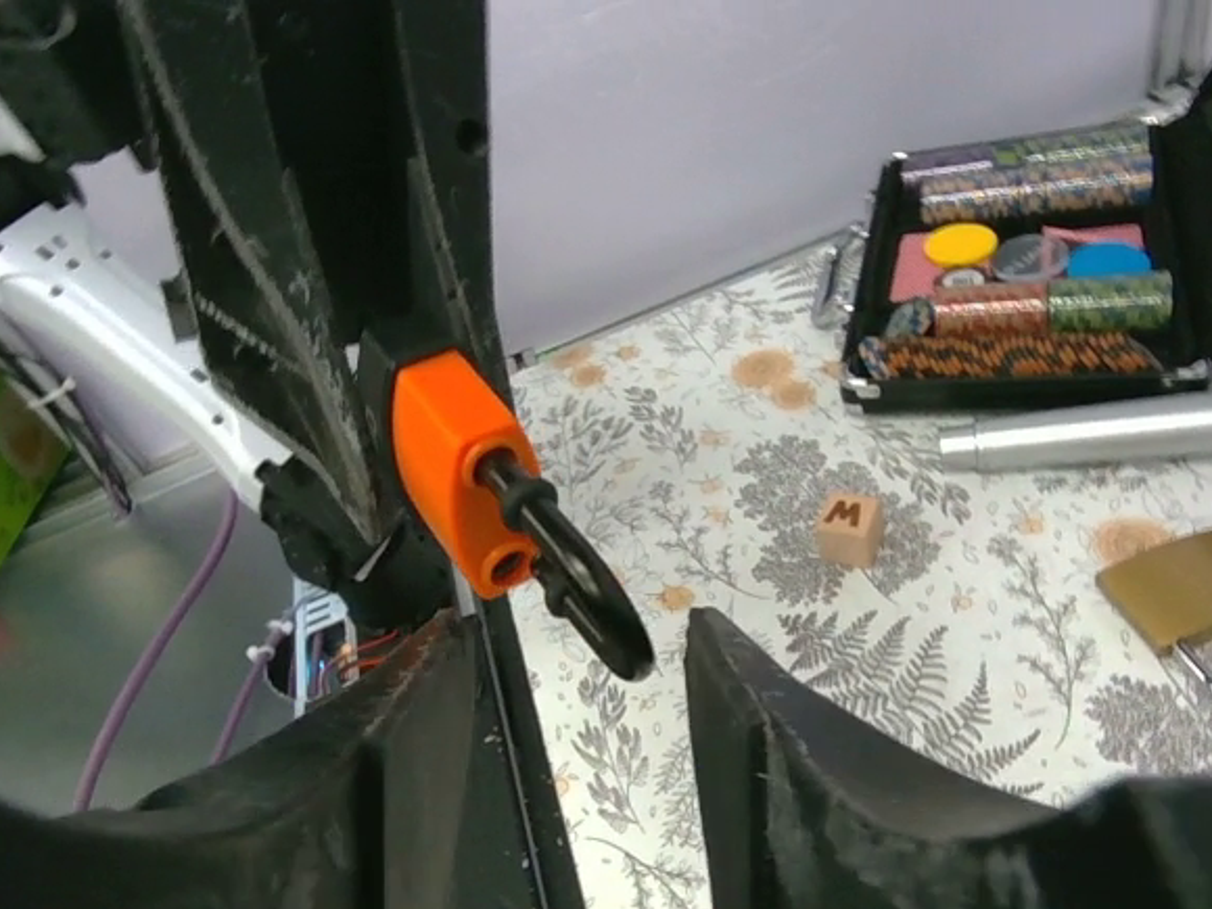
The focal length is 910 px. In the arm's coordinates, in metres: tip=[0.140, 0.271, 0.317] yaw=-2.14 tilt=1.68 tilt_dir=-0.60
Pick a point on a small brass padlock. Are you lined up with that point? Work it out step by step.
Small brass padlock: pixel (1192, 590)
Going straight down, the gripper lands at: (578, 622)
Gap right in the picture ≈ 0.217 m
Gap up in the picture ≈ 0.192 m
Picture right, in the arm's axes = (cos(yaw), sin(yaw)) = (cos(-2.14), sin(-2.14)) = (-0.539, -0.842)
Picture up, in the arm's axes = (-sin(yaw), cos(yaw)) = (0.842, -0.539)
Move = gap right · picture right + gap up · picture up = 0.217 · (-0.539, -0.842) + 0.192 · (0.842, -0.539) = (0.045, -0.286) m
New position = tip + move = (0.140, 0.271) + (0.045, -0.286) = (0.185, -0.015) m
Distance to move = √(0.045² + (-0.286)²) = 0.290 m
Lined up (within 0.02 m)? 0.290 ≥ 0.02, so no
